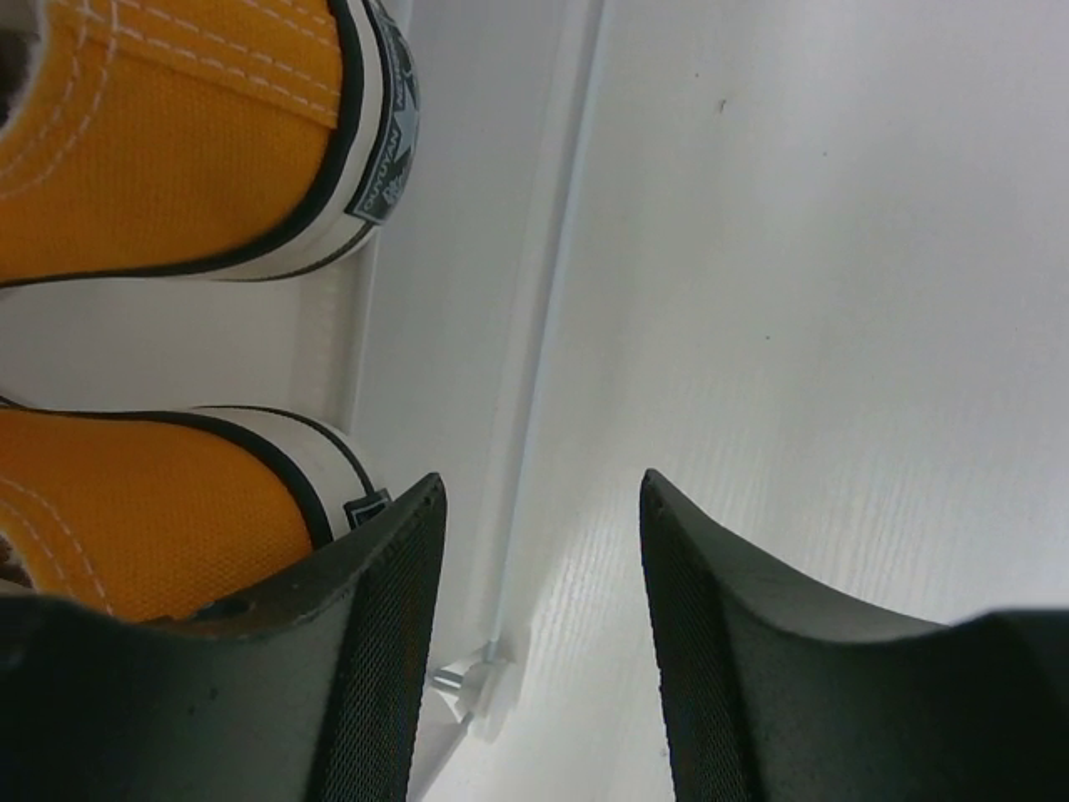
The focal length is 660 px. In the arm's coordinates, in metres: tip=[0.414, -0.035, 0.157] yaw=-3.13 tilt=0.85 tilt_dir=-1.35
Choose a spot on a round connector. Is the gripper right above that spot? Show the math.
Round connector: pixel (473, 680)
Spot straight below the gripper: (614, 428)
Gap right in the picture ≈ -0.063 m
Gap up in the picture ≈ -0.117 m
Picture right, in the arm's axes = (cos(yaw), sin(yaw)) = (cos(-3.13), sin(-3.13)) = (-1.000, -0.012)
Picture up, in the arm's axes = (-sin(yaw), cos(yaw)) = (0.012, -1.000)
Move = gap right × picture right + gap up × picture up = -0.063 × (-1.000, -0.012) + (-0.117) × (0.012, -1.000) = (0.062, 0.118) m
Target = tip + move = (0.414, -0.035) + (0.062, 0.118) = (0.476, 0.083) m
Length of the move = √(0.062² + 0.118²) = 0.133 m
Lined up (within 0.02 m)? 0.133 ≥ 0.02, so no
